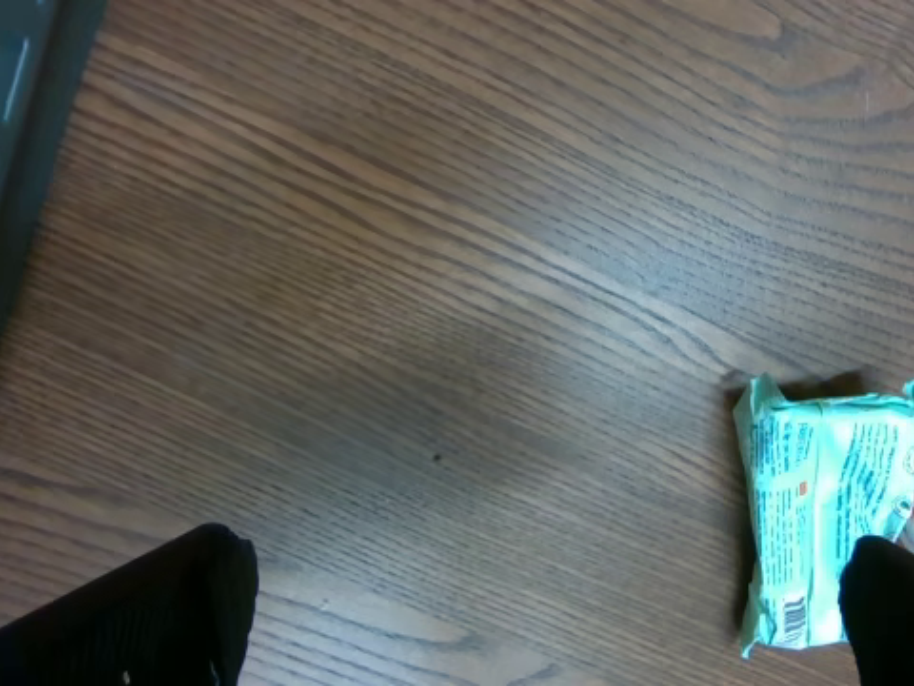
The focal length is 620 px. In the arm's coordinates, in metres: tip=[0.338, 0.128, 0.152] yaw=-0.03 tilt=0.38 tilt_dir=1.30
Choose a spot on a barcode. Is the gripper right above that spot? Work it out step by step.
Barcode: pixel (796, 606)
Spot straight below the gripper: (504, 393)
Error right in the picture ~ 0.118 m
Error up in the picture ~ -0.086 m
Picture right, in the arm's axes = (cos(yaw), sin(yaw)) = (cos(-0.03), sin(-0.03)) = (1.000, -0.030)
Picture up, in the arm's axes = (-sin(yaw), cos(yaw)) = (0.030, 1.000)
Move = error right * picture right + error up * picture up = 0.118 * (1.000, -0.030) + (-0.086) * (0.030, 1.000) = (0.115, -0.090) m
Goal = tip + move = (0.338, 0.128) + (0.115, -0.090) = (0.453, 0.038) m
Length of the move = sqrt(0.115**2 + (-0.090)**2) = 0.146 m
Lined up (within 0.02 m)? 0.146 >= 0.02, so no
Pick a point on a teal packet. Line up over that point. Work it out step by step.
Teal packet: pixel (834, 448)
Spot straight below the gripper: (504, 393)
Error right in the picture ~ 0.127 m
Error up in the picture ~ -0.017 m
Picture right, in the arm's axes = (cos(yaw), sin(yaw)) = (cos(-0.03), sin(-0.03)) = (1.000, -0.030)
Picture up, in the arm's axes = (-sin(yaw), cos(yaw)) = (0.030, 1.000)
Move = error right * picture right + error up * picture up = 0.127 * (1.000, -0.030) + (-0.017) * (0.030, 1.000) = (0.126, -0.021) m
Goal = tip + move = (0.338, 0.128) + (0.126, -0.021) = (0.464, 0.107) m
Length of the move = sqrt(0.126**2 + (-0.021)**2) = 0.128 m
Lined up already (within 0.02 m)? 0.128 >= 0.02, so no
